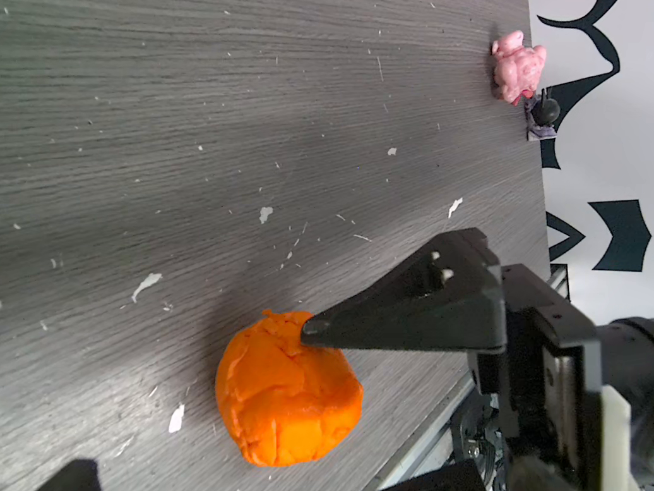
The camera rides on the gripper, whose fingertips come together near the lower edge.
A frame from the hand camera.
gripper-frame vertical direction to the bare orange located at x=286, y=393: Down.
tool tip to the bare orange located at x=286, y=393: 75 millimeters.
